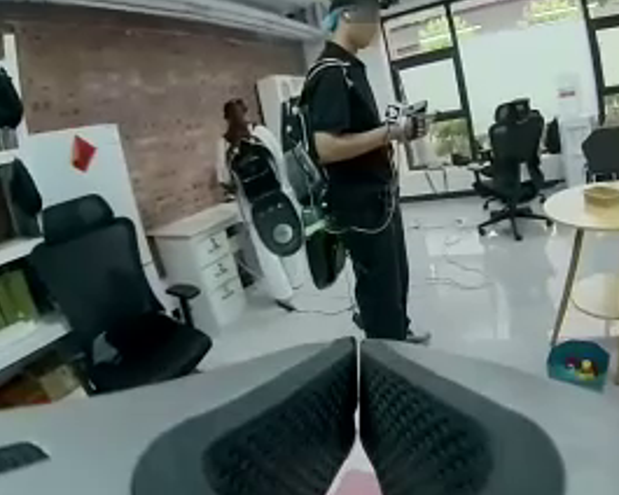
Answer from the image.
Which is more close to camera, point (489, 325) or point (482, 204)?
Point (489, 325)
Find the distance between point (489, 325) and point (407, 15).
4.42 m
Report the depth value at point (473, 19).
3.84 m
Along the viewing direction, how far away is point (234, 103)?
2.68 m
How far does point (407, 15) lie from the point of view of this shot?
4.23 m
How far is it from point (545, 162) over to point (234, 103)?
3.88 m
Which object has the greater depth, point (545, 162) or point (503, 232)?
Point (545, 162)
